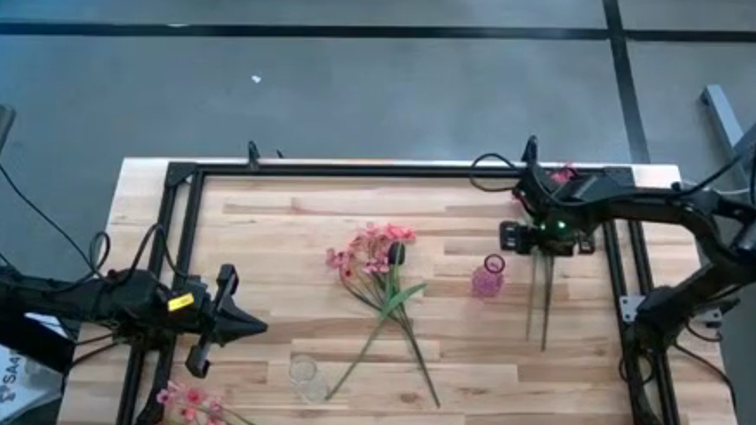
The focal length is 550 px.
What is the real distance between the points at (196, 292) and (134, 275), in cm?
9.0
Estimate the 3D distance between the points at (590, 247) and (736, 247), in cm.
34.7
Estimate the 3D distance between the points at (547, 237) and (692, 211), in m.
0.292
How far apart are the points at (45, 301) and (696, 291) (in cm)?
99.3
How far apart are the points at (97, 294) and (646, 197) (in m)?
0.833
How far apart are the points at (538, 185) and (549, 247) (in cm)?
13.7
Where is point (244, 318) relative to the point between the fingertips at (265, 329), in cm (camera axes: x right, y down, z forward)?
-3.2, -1.7, -0.5
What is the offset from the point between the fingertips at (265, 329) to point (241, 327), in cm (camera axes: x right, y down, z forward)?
-3.5, -0.4, -1.3
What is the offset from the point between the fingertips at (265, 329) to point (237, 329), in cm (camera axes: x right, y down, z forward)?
-4.0, -0.2, -1.6
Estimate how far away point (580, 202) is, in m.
0.843
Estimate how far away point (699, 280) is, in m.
0.784
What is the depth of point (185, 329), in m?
0.857
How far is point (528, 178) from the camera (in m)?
0.931
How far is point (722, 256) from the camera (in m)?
0.691
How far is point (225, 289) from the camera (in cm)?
90.1
